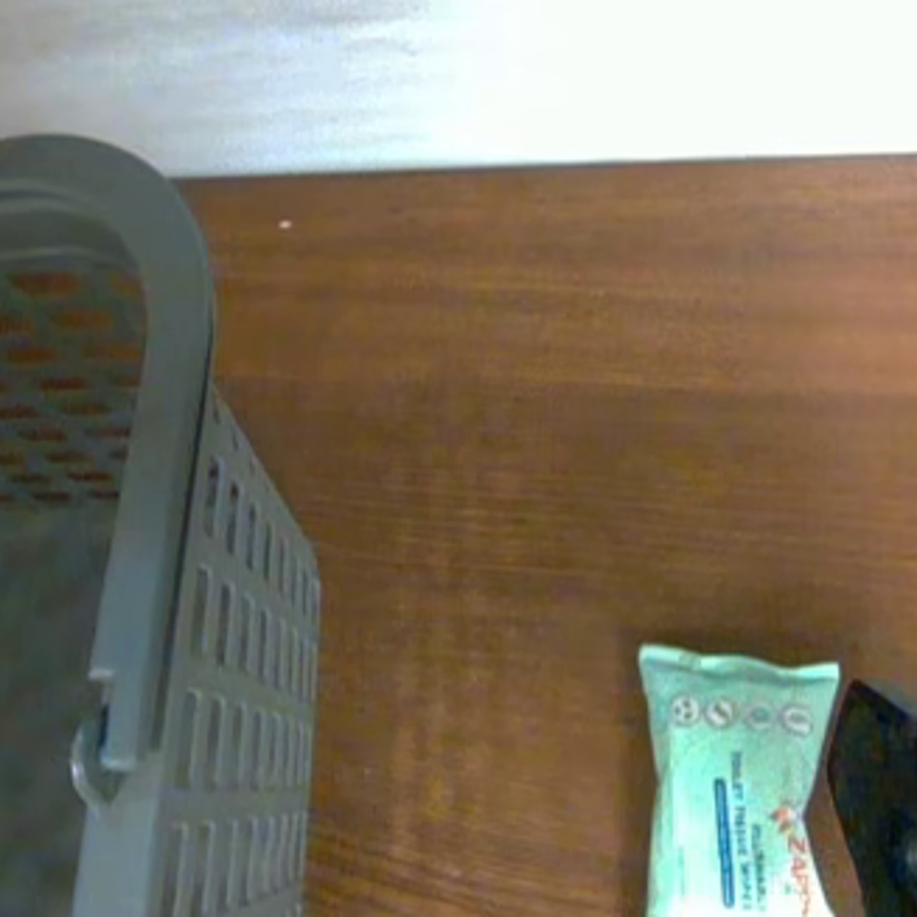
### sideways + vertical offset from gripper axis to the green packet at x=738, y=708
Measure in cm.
Shift 15.2 cm to the right and 21.8 cm down.

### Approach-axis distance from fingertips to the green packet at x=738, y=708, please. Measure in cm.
Estimated 22.9 cm.

